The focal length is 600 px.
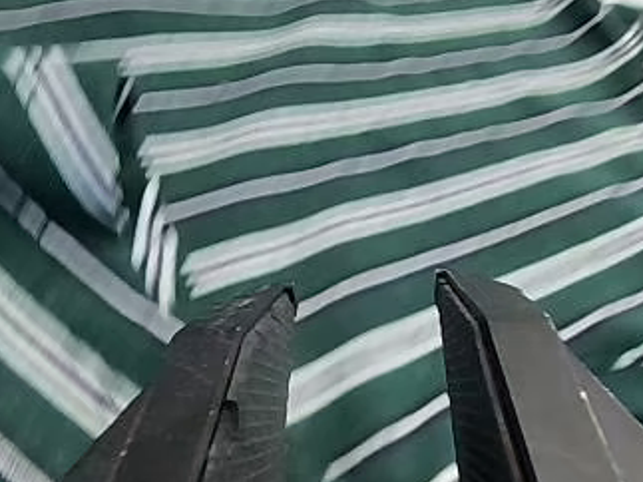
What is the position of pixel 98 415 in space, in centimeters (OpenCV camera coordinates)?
(-5.2, 4.1, 14.0)

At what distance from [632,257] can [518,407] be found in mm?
187

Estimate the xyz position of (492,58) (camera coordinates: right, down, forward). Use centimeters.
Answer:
(7.5, -8.0, 26.9)

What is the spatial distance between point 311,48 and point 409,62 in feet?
0.142

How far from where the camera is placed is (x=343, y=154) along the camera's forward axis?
8.26 inches

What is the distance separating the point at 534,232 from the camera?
0.218 metres

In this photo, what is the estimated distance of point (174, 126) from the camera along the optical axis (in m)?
0.190

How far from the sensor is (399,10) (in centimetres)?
26.9

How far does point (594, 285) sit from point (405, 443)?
0.100m

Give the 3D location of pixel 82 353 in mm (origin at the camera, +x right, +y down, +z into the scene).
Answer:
(-59, 28, 147)

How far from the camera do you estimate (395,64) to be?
24.6cm

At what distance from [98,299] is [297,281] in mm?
55

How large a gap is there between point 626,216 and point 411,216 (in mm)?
92

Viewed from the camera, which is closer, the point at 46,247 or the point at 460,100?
the point at 46,247

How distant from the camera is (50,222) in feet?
0.519

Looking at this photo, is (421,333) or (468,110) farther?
(468,110)

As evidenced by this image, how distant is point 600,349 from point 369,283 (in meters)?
0.080

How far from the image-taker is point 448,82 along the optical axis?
251mm

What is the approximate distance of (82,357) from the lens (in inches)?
5.77

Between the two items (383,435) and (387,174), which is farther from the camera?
(387,174)

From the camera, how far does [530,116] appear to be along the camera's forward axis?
254 mm
